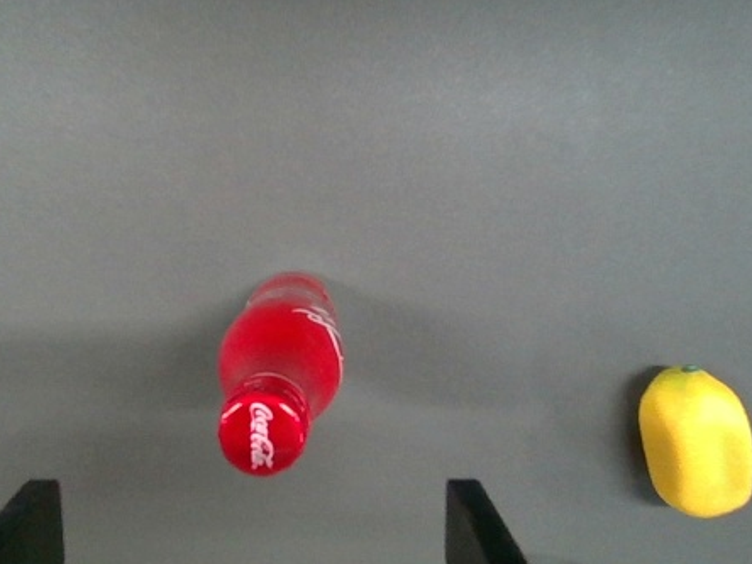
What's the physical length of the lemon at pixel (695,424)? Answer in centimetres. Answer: 8
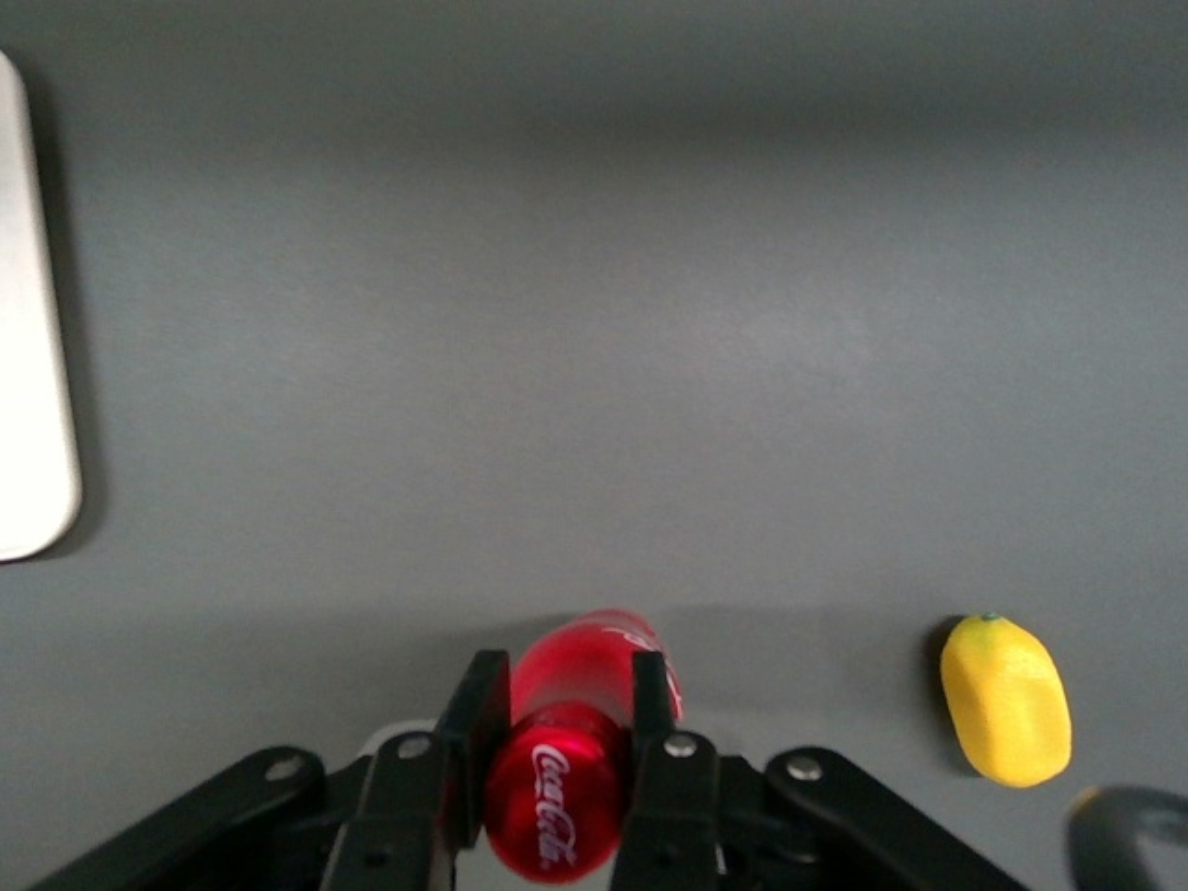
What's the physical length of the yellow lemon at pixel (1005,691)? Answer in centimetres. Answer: 8
